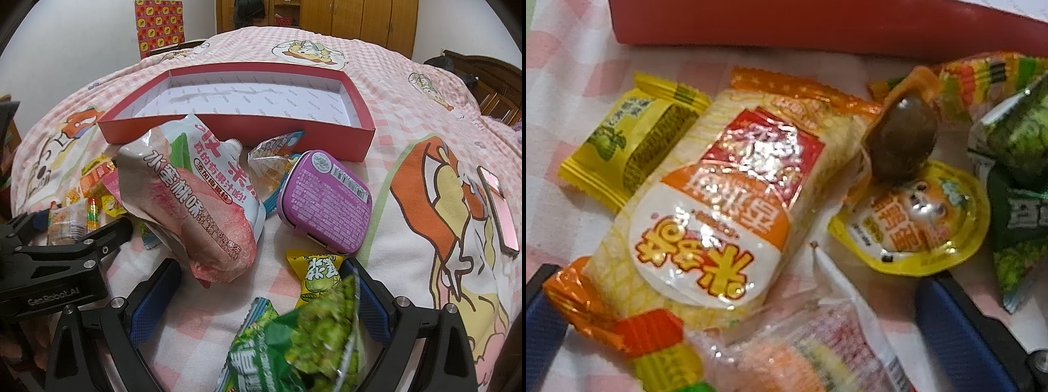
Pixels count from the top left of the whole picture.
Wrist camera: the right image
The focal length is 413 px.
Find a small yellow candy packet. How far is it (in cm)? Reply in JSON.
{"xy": [636, 138], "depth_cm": 11.0}
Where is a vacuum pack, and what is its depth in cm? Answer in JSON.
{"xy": [902, 131], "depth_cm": 10.1}
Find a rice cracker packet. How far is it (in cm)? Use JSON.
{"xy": [720, 205], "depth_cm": 9.3}
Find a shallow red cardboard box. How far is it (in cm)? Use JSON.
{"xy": [800, 2], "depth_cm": 13.3}
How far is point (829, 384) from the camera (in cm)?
6.2
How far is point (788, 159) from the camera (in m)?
0.10
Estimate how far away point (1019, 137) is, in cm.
9.4
